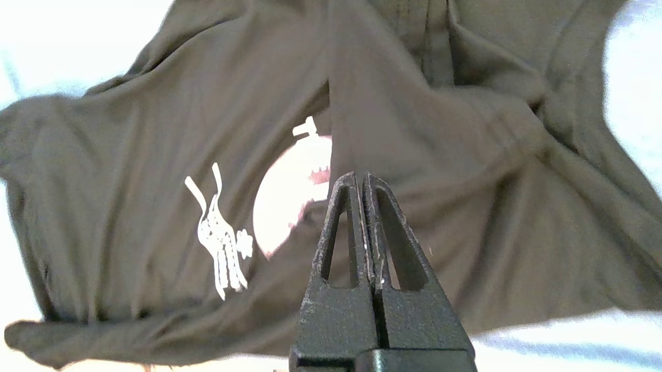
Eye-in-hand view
How long would a straight line from the spot at pixel 75,339 to the T-shirt at pixel 439,170 be? In centimeters, please. Roughly is fine.
45 cm
Which one's nearer, the spot at pixel 148,156 or the spot at pixel 581,294?
the spot at pixel 581,294
Between the spot at pixel 75,339 and the T-shirt at pixel 439,170, what's closest to the camera?
the T-shirt at pixel 439,170
From where this photo was taken, how far away is the spot at pixel 535,283? In centimeters, please. Roughly is fine.
21 cm
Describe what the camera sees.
A dark, brownish-grey garment, possibly a T-shirt, lies rumpled and partly folded on a pale, bright surface. It has a white and pinkish print, including a rounded shape and a striped, zebra-like figure. A black two-fingered gripper reaches in from the bottom of the view, over the fabric.
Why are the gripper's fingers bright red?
They aren't red; they're black.
